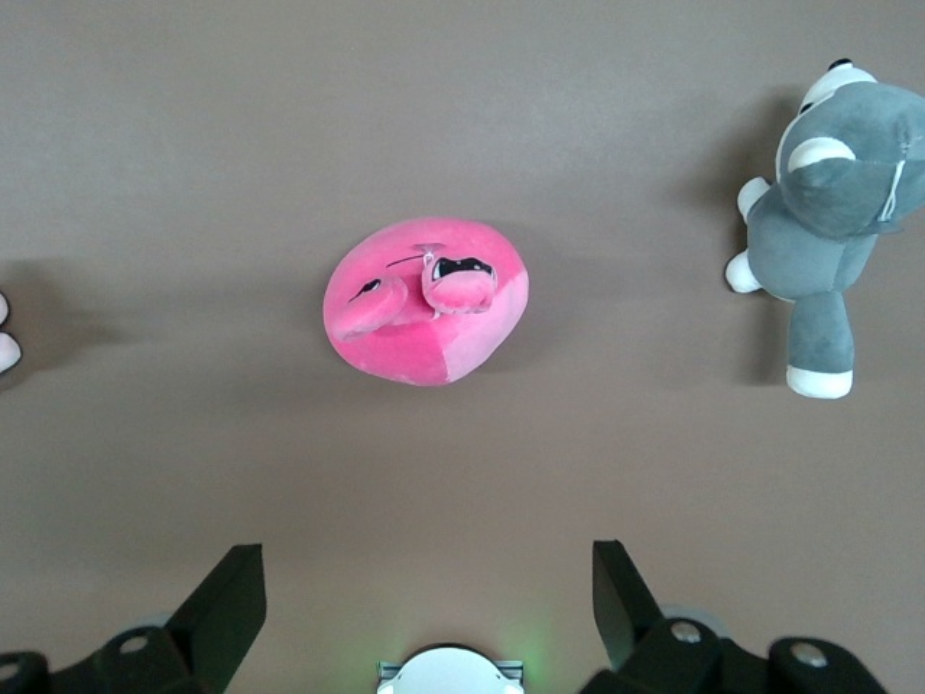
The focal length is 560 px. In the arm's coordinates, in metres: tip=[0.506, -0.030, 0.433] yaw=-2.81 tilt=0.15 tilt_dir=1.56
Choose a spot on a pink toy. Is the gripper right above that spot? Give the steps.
Pink toy: at (425, 297)
Where the gripper would land: (466, 331)
Offset right in the picture ~ -0.027 m
Offset up in the picture ~ 0.034 m
Picture right, in the arm's axes = (cos(yaw), sin(yaw)) = (cos(-2.81), sin(-2.81)) = (-0.946, -0.326)
Picture up, in the arm's axes = (-sin(yaw), cos(yaw)) = (0.326, -0.946)
Move = offset right * picture right + offset up * picture up = -0.027 * (-0.946, -0.326) + 0.034 * (0.326, -0.946) = (0.037, -0.023) m
Target = tip + move = (0.506, -0.030) + (0.037, -0.023) = (0.543, -0.053) m
Distance to move = sqrt(0.037**2 + (-0.023)**2) = 0.044 m
Lined up (within 0.02 m)? 0.044 >= 0.02, so no
